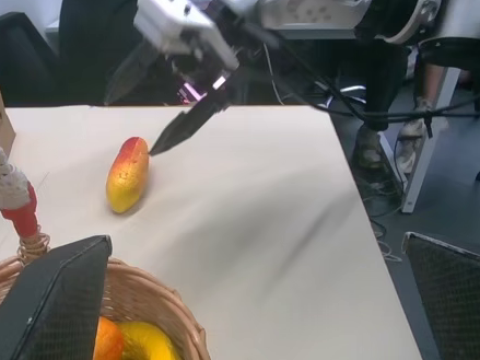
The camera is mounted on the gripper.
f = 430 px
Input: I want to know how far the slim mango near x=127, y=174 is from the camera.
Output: It's about 50.8 cm away.
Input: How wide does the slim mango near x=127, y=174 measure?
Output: I'd put it at 5.0 cm.
